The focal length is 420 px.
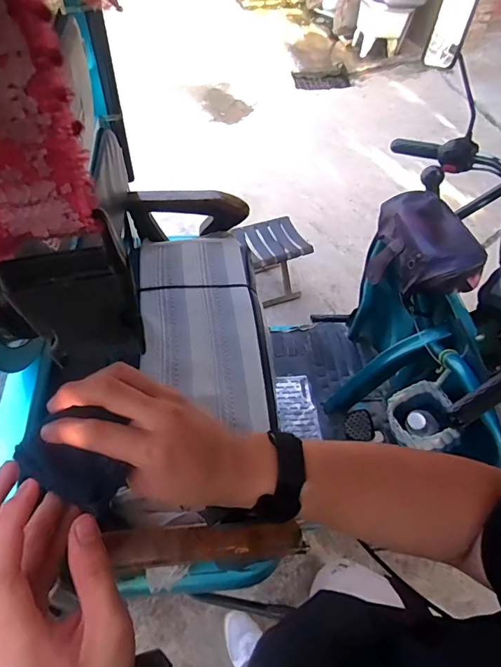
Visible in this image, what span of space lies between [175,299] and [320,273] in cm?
121.6

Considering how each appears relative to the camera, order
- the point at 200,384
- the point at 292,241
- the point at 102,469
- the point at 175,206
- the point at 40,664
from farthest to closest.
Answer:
the point at 292,241
the point at 175,206
the point at 200,384
the point at 102,469
the point at 40,664

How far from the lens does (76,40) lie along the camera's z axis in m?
0.57

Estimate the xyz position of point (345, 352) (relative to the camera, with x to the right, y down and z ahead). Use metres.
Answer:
(0.315, 0.059, 1.439)

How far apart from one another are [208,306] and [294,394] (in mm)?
462

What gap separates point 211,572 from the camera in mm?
757

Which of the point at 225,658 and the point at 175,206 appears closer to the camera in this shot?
the point at 175,206

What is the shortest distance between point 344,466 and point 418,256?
689mm

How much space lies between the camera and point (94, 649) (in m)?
0.23

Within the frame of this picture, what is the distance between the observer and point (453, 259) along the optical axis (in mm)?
902

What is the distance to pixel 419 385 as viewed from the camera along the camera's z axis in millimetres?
965

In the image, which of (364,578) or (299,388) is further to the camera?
(299,388)

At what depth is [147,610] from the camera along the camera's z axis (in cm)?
125.9

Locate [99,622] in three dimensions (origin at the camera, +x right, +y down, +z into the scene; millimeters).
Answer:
(-81, 154, 232)

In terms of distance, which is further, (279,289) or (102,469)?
(279,289)

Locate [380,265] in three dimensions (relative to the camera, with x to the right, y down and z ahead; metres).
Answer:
(0.312, -0.167, 1.031)

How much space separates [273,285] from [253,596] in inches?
45.30

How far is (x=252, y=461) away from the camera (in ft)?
1.11

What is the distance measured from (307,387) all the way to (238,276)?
1.506 ft

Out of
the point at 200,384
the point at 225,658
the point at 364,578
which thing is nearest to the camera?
the point at 364,578

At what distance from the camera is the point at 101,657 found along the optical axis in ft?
0.74

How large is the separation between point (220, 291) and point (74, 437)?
78.4 cm

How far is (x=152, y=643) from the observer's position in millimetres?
1232
